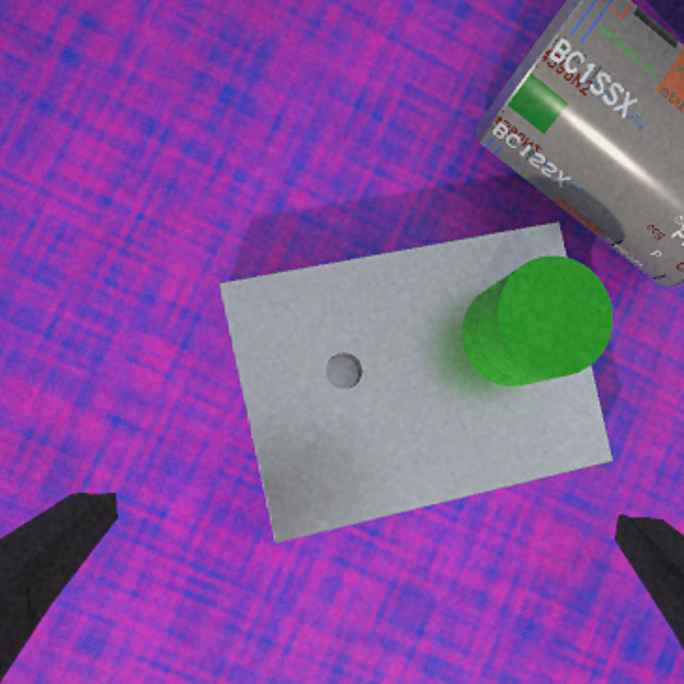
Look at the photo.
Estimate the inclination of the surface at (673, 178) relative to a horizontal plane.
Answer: 37°
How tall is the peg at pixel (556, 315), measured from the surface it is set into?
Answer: 43 mm
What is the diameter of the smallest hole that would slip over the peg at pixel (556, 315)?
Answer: 43 mm
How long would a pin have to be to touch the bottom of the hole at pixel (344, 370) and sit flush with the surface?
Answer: 12 mm
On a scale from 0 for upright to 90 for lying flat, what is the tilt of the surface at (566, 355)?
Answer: 90°
